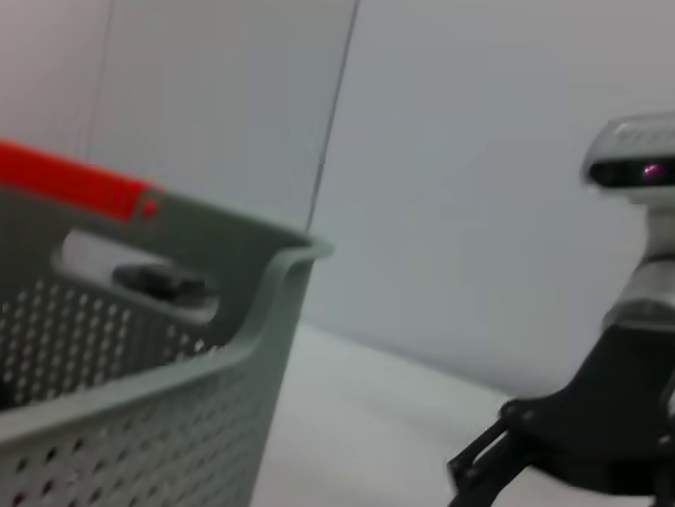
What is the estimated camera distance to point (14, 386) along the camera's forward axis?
44.6 centimetres

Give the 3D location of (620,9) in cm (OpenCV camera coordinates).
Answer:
(27.7, -24.0, 77.4)

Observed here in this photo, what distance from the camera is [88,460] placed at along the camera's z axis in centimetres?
22.4

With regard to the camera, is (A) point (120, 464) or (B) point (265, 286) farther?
(B) point (265, 286)

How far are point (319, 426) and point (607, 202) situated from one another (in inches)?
15.35

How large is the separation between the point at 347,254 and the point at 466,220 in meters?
0.143

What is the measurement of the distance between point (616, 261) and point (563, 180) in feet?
0.324

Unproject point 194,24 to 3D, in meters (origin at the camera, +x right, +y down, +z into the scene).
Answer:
(-0.113, -0.182, 0.614)

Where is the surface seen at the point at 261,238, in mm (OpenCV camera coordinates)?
(-37, -7, 379)

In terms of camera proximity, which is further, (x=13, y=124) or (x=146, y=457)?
(x=13, y=124)

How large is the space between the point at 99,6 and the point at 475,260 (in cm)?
48.4

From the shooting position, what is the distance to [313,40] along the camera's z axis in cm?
79.2

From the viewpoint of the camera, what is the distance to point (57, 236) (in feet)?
1.422

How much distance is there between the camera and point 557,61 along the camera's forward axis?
79.8cm

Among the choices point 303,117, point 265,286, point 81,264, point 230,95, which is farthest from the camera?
point 303,117

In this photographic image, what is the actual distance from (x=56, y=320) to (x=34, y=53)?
173mm

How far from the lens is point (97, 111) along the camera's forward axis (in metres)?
0.544

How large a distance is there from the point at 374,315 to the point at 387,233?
9.8cm

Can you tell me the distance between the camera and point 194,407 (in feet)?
0.891

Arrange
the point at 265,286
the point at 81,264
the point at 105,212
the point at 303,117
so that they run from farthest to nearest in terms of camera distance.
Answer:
the point at 303,117
the point at 81,264
the point at 105,212
the point at 265,286

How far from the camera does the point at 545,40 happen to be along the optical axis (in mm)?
800

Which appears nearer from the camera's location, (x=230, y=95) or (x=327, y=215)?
(x=230, y=95)

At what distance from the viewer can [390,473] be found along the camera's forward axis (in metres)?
0.567
